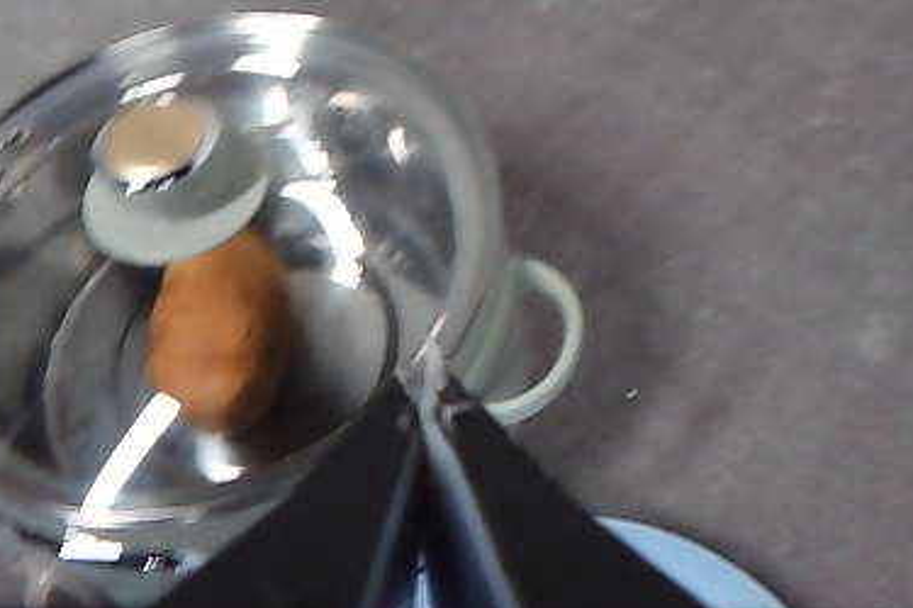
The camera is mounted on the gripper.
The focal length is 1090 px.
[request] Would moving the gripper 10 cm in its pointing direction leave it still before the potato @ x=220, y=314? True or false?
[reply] True
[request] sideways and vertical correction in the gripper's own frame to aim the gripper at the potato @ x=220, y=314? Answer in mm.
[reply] Left: 82 mm; down: 136 mm
